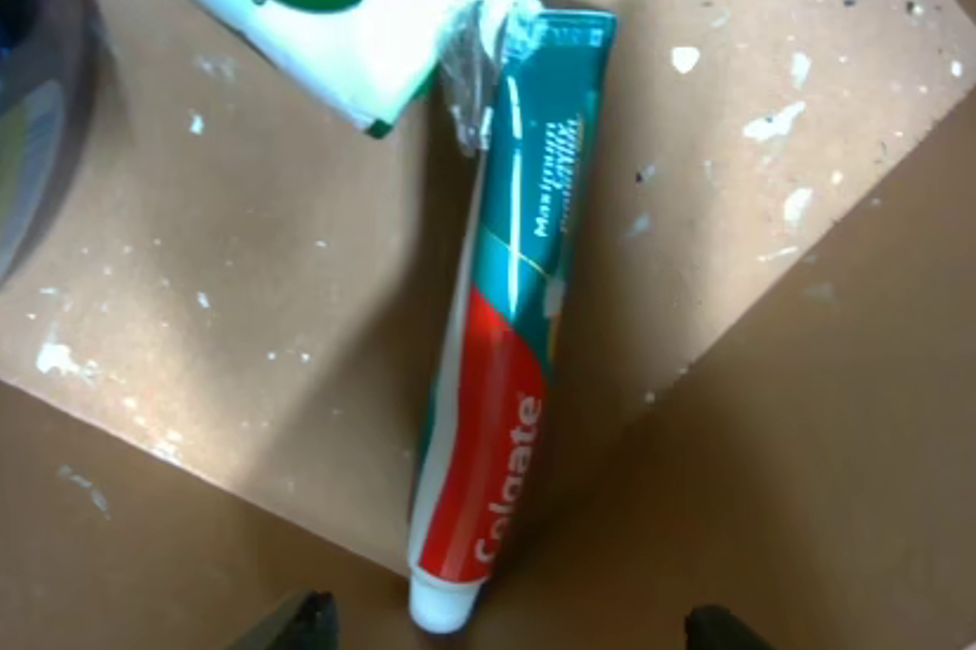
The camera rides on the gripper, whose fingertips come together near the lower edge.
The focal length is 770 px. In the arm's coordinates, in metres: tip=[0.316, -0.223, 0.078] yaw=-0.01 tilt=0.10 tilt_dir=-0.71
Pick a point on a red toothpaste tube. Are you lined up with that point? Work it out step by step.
Red toothpaste tube: pixel (516, 265)
Where the gripper would land: (478, 378)
Error right in the picture ≈ 0.007 m
Error up in the picture ≈ 0.022 m
Picture right, in the arm's axes = (cos(yaw), sin(yaw)) = (cos(-0.01), sin(-0.01)) = (1.000, -0.010)
Picture up, in the arm's axes = (-sin(yaw), cos(yaw)) = (0.010, 1.000)
Move = error right × picture right + error up × picture up = 0.007 × (1.000, -0.010) + 0.022 × (0.010, 1.000) = (0.007, 0.022) m
Goal = tip + move = (0.316, -0.223) + (0.007, 0.022) = (0.323, -0.201) m
Length of the move = √(0.007² + 0.022²) = 0.023 m
Lined up (within 0.02 m)? 0.023 ≥ 0.02, so no
